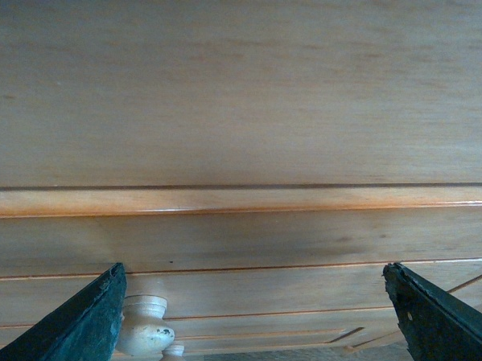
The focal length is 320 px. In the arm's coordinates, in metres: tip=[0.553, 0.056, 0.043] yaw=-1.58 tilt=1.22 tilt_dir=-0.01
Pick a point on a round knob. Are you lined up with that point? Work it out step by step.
Round knob: at (145, 334)
Where the gripper would land if it went straight down: (250, 268)
Gap right in the picture ≈ -0.036 m
Gap up in the picture ≈ -0.012 m
Picture right, in the arm's axes = (cos(yaw), sin(yaw)) = (cos(-1.58), sin(-1.58)) = (-0.009, -1.000)
Picture up, in the arm's axes = (-sin(yaw), cos(yaw)) = (1.000, -0.009)
Move = gap right × picture right + gap up × picture up = -0.036 × (-0.009, -1.000) + (-0.012) × (1.000, -0.009) = (-0.012, 0.036) m
Target = tip + move = (0.553, 0.056) + (-0.012, 0.036) = (0.541, 0.092) m
Distance to move = √((-0.012)² + 0.036²) = 0.038 m
Lined up (within 0.02 m)? 0.038 ≥ 0.02, so no
